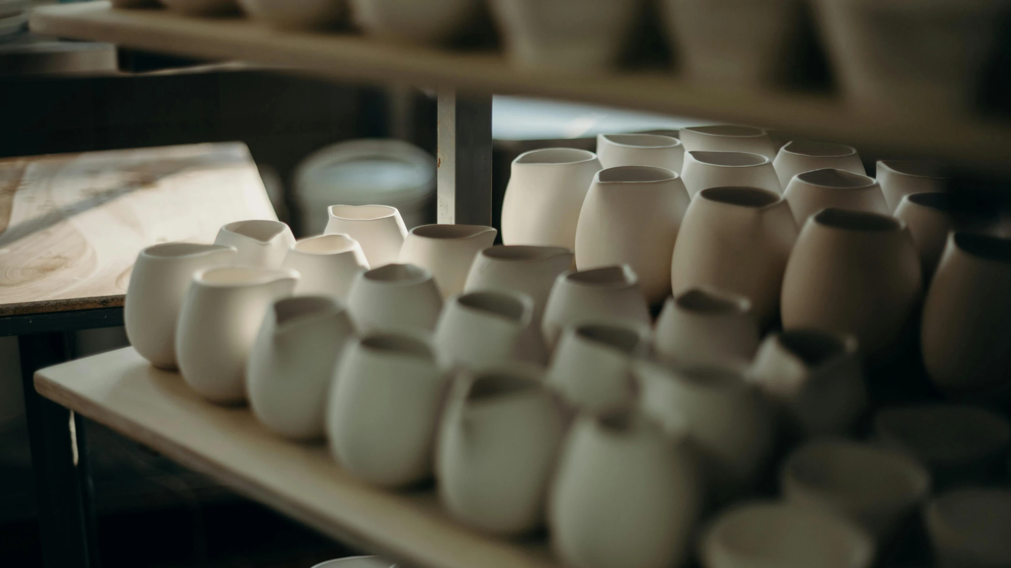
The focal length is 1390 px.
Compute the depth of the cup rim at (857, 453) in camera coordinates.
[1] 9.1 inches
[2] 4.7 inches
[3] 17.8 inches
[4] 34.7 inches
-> [4]
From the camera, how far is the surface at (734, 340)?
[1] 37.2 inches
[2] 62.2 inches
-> [1]
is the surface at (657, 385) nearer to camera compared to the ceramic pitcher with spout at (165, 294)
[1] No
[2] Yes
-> [2]
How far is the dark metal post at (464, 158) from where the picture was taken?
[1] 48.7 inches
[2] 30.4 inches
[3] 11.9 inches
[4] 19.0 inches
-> [1]
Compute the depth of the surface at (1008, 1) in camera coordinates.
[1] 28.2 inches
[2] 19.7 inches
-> [1]
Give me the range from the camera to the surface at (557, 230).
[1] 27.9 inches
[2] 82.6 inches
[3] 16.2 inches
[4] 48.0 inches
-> [4]
